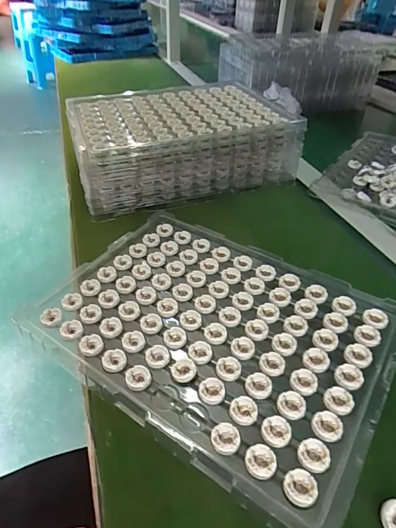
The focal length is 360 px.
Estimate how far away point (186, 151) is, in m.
0.585
